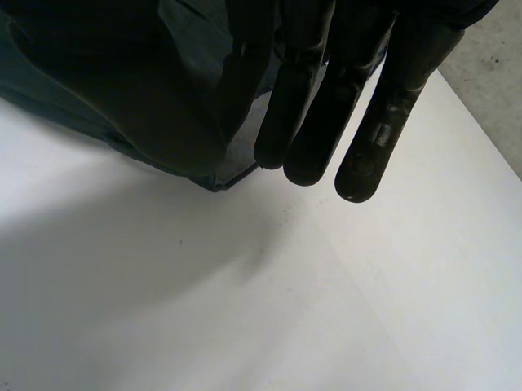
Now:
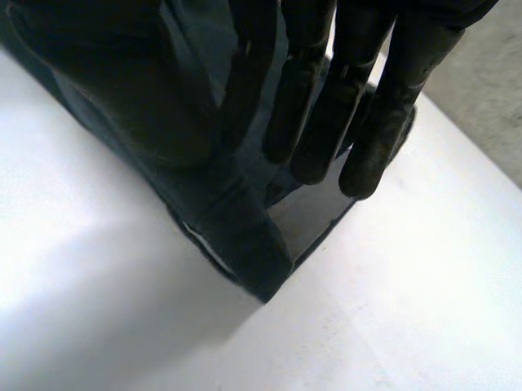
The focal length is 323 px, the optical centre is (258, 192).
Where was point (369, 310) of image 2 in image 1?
[328, 206]
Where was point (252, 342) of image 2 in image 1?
[215, 213]
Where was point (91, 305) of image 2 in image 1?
[58, 158]
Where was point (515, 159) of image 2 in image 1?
[486, 103]
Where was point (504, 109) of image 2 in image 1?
[483, 51]
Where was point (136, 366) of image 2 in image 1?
[103, 214]
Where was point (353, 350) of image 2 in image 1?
[310, 234]
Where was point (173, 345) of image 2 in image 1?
[139, 203]
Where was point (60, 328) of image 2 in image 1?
[27, 173]
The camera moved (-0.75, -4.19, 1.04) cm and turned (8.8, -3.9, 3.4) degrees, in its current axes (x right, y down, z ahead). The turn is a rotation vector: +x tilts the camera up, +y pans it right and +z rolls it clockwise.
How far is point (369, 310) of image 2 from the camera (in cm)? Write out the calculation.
Same point in image 1: (328, 206)
Lens distortion: small
Corrected for the turn = (328, 206) rotated by (-8.8, 3.9, -3.4) degrees = (355, 252)
Disparity in y = 252 - 310 = -58 px
Pixels from centre = 252 - 192 = 60 px
Depth = (focal length × move down - pixels from centre × move ahead) / disparity = (323 × (-4.19) - 60 × 1.04) / (-58) = (-1353.37 - 62.4) / (-58) = -1415.77 / (-58) = 24.4 cm
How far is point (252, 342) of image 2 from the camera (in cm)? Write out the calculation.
Same point in image 1: (215, 213)
Lens distortion: small
Corrected for the turn = (215, 213) rotated by (-8.8, 3.9, -3.4) degrees = (239, 265)
Disparity in y = 265 - 342 = -77 px
Pixels from centre = 265 - 192 = 73 px
Depth = (focal length × move down - pixels from centre × move ahead) / disparity = (323 × (-4.19) - 73 × 1.04) / (-77) = (-1353.37 - 75.92) / (-77) = -1429.29 / (-77) = 18.6 cm
